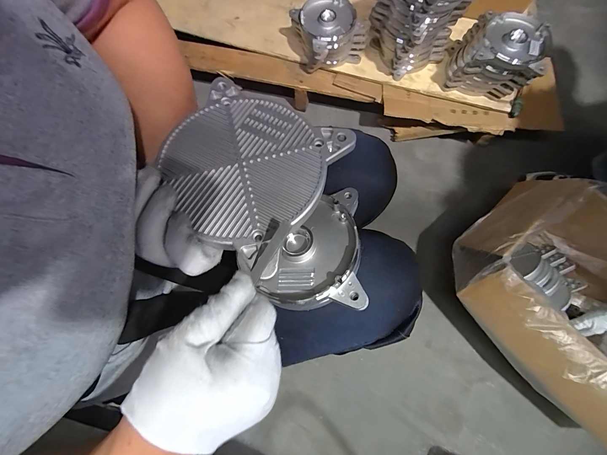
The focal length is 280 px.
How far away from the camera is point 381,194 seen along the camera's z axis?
1.300 ft

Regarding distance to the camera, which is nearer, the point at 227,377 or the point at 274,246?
the point at 227,377

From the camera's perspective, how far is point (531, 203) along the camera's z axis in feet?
1.849

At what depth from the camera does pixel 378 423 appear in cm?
62.2

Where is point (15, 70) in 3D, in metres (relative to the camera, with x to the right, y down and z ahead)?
(-0.147, -0.080, 0.143)

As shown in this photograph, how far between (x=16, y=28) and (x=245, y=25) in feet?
2.473

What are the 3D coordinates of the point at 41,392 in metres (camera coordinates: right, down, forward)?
(-0.137, 0.087, 0.148)

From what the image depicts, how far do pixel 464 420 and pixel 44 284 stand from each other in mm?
782

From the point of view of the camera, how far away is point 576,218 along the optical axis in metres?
0.587

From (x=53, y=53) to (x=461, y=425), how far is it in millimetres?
850

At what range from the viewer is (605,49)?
0.880 metres

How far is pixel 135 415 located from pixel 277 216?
0.491 ft

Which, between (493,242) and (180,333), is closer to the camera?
(180,333)

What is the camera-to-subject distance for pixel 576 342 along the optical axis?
465 millimetres

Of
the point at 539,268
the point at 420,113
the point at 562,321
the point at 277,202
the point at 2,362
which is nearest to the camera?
the point at 2,362

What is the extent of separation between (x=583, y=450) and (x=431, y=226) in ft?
1.812

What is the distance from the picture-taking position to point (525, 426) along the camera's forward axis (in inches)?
23.87

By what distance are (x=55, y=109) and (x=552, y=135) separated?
3.381ft

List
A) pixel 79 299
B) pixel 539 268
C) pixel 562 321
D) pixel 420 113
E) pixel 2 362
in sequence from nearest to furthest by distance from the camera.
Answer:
pixel 2 362 → pixel 79 299 → pixel 562 321 → pixel 539 268 → pixel 420 113

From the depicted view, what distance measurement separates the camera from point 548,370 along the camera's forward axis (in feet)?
1.587

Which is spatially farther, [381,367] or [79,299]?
[381,367]

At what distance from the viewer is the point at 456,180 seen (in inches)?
30.05

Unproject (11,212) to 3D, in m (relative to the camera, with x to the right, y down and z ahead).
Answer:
(-0.146, -0.007, 0.141)
